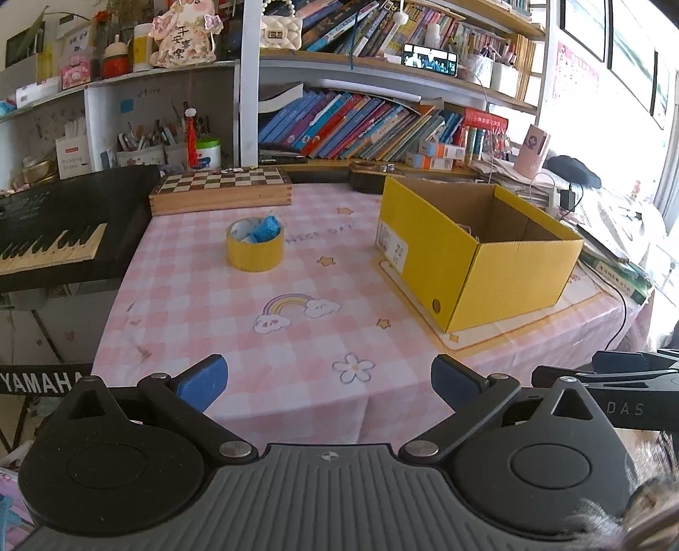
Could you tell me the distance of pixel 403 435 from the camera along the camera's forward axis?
35.5 cm

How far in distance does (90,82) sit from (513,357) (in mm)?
1015

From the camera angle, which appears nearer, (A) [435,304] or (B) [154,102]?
(A) [435,304]

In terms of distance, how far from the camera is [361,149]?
84.0 cm

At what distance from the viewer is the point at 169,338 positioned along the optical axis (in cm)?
30.7

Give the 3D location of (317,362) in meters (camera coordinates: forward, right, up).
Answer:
(0.304, -0.010, -0.079)

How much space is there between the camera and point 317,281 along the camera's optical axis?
0.416 meters

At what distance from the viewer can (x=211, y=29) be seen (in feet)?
1.570

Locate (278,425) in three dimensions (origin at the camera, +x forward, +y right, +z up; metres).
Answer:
(0.263, -0.044, -0.129)

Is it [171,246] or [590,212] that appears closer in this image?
[171,246]

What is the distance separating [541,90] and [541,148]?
0.289m

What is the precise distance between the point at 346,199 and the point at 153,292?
455 mm

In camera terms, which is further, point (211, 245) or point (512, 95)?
point (512, 95)

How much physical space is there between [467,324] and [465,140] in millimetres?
803

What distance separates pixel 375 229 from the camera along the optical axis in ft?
1.851

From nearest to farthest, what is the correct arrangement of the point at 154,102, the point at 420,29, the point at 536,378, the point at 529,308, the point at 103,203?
the point at 536,378 < the point at 529,308 < the point at 103,203 < the point at 420,29 < the point at 154,102

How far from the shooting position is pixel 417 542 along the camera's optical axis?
0.035 m

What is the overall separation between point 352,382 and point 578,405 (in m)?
0.233

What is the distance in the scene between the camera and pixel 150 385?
8.5 centimetres

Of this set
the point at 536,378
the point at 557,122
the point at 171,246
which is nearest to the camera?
the point at 536,378

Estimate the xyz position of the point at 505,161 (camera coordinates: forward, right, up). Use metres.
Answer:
(0.872, 0.584, 0.398)

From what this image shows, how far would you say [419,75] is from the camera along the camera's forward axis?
2.293 feet

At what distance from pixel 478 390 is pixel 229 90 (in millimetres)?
981
